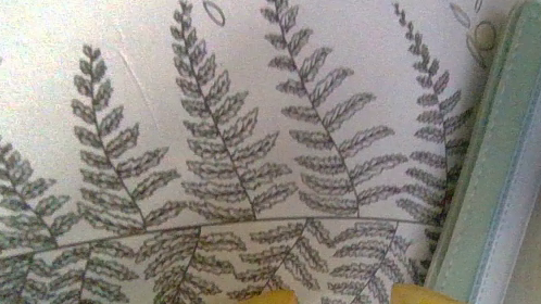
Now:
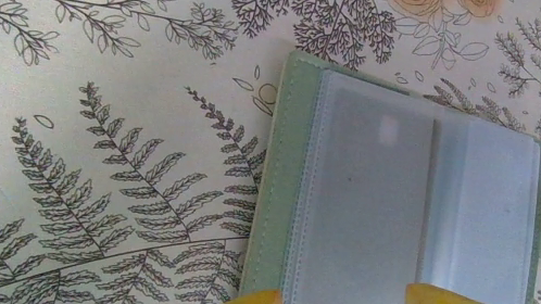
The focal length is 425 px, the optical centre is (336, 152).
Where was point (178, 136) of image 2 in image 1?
[372, 70]
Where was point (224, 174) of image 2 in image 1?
[414, 134]
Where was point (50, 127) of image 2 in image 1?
[220, 23]
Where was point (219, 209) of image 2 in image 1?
[400, 180]
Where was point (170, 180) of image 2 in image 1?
[351, 130]
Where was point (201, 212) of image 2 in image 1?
[378, 180]
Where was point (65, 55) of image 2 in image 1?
out of view
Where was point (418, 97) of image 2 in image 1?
out of view
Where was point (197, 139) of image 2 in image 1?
[392, 80]
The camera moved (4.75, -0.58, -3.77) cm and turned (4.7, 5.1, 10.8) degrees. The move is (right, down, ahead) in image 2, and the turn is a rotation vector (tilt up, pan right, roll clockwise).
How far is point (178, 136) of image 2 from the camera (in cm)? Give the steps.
Same point in image 1: (372, 70)
Lens distortion: small
With the camera's turn undone = (372, 70) rotated by (-4.7, -5.1, -10.8) degrees = (322, 104)
Parallax in x = 322 - 178 = 144 px
Pixels from centre = 322 - 336 = -14 px
Depth = (focal length * move right - pixels from centre * move ahead) / parallax = (425 * 4.75 - (-14) * (-3.77)) / 144 = (2018.75 - 52.78) / 144 = 1965.97 / 144 = 13.7 cm
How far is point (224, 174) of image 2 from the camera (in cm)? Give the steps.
Same point in image 1: (414, 134)
Lens distortion: small
With the camera's turn undone = (414, 134) rotated by (-4.7, -5.1, -10.8) degrees = (374, 158)
Parallax in x = 374 - 224 = 150 px
Pixels from centre = 374 - 336 = 38 px
Depth = (focal length * move right - pixels from centre * move ahead) / parallax = (425 * 4.75 - 38 * (-3.77)) / 150 = (2018.75 - (-143.26)) / 150 = 2162.01 / 150 = 14.4 cm
